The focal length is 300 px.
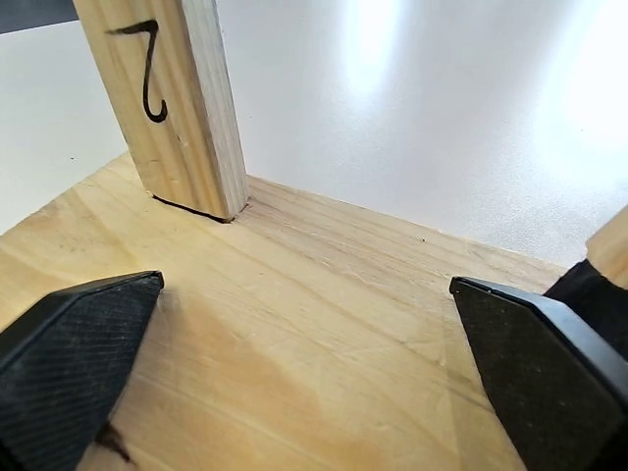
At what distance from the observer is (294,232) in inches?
5.04

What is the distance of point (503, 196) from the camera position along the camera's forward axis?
6.25 inches

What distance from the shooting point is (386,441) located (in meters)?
0.079

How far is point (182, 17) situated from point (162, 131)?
39mm

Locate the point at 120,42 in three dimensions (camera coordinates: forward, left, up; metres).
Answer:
(0.102, 0.067, 0.074)

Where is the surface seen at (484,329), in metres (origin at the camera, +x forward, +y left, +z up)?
(0.081, -0.046, -0.020)

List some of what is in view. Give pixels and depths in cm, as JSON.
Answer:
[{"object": "seat board", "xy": [294, 333], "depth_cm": 9.8}]

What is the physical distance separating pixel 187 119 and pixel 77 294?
0.073 metres

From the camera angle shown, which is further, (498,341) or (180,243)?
(180,243)

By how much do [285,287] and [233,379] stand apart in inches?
1.39

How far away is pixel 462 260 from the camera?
121mm

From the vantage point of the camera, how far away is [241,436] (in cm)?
8.0

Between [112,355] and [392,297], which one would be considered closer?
[112,355]

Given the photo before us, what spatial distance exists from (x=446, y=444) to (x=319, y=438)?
0.110ft

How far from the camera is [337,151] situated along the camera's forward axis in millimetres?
182

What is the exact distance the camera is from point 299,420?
0.082 metres

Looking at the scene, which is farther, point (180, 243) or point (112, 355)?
point (180, 243)

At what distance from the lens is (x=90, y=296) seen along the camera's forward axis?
0.069 metres
